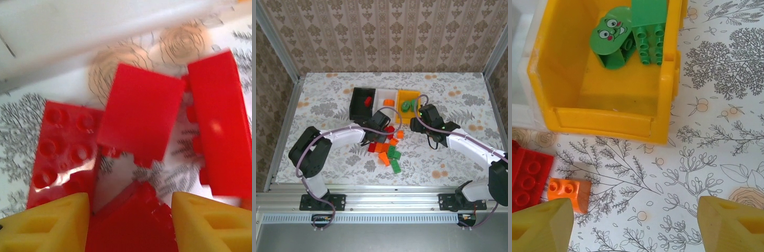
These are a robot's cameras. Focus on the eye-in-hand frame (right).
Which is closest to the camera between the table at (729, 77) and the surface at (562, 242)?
the surface at (562, 242)
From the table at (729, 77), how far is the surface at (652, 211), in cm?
15.7 centimeters
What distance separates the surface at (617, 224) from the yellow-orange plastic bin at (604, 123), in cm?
9.9 centimeters
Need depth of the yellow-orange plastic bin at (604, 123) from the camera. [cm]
19.2 centimeters
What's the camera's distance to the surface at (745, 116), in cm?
21.0 centimeters
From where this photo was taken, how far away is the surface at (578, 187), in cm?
19.2 centimeters
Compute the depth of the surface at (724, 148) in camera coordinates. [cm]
20.6 centimeters
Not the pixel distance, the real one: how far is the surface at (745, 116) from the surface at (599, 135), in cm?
14.4 centimeters
